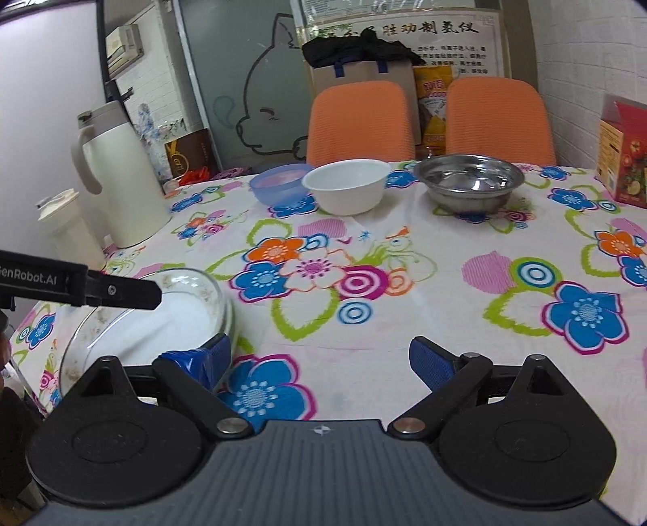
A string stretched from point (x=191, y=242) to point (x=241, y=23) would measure 149.7 cm.
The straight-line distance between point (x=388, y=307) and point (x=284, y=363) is 9.4 cm.
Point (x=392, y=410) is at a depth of 16.7 cm.
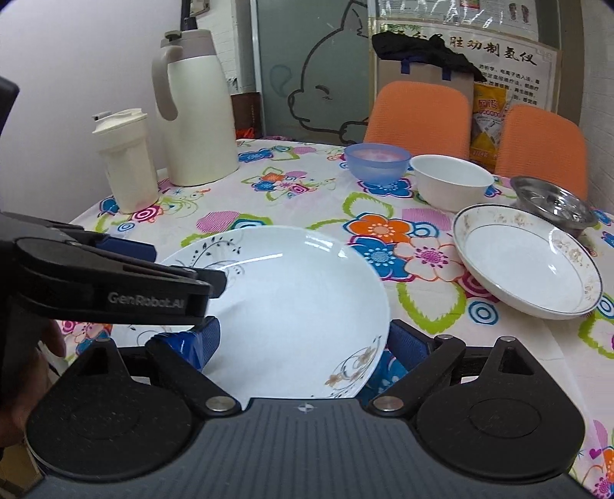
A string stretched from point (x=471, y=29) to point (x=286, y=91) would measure 111.6 cm.
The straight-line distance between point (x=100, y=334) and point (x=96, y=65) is 57.5 cm.
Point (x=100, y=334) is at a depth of 19.0 cm.
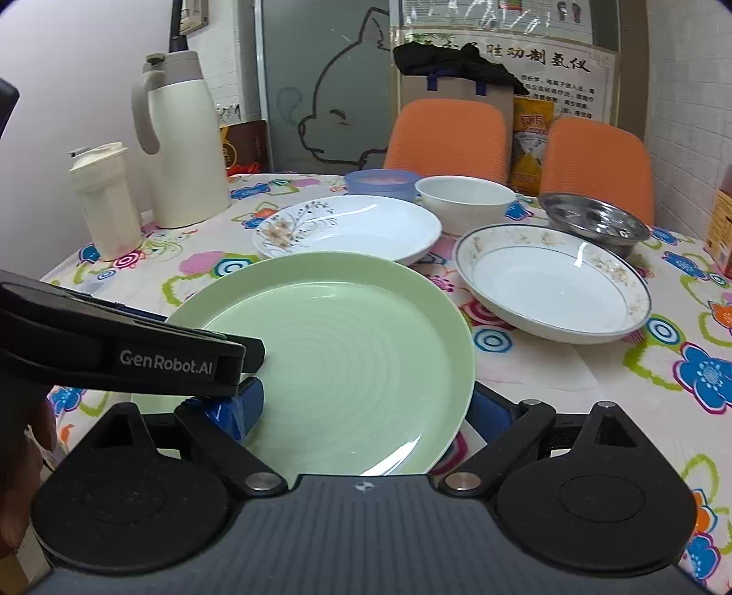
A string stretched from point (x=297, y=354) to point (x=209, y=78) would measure 216.6 cm.
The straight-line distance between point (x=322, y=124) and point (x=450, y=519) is 175.8 cm.
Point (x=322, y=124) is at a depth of 153.8 cm.
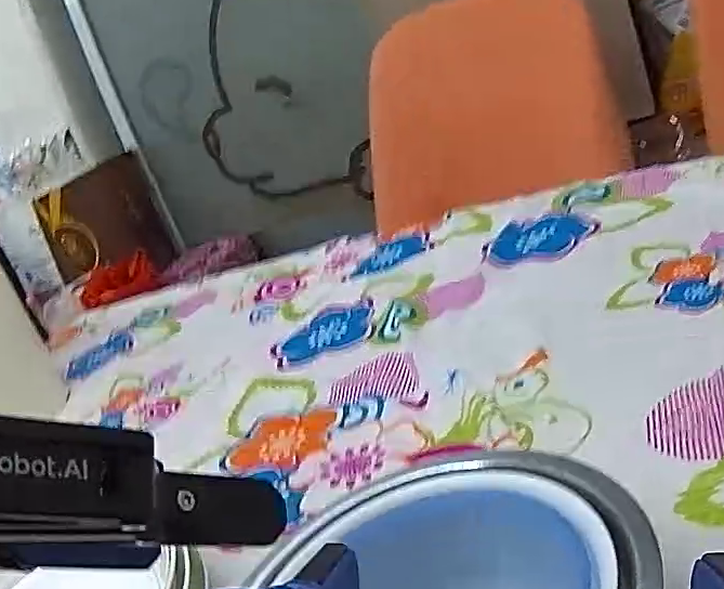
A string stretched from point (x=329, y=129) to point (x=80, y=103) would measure 70.7 cm.
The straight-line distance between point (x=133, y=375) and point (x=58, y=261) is 142.6 cm.
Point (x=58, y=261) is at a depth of 194.8 cm.
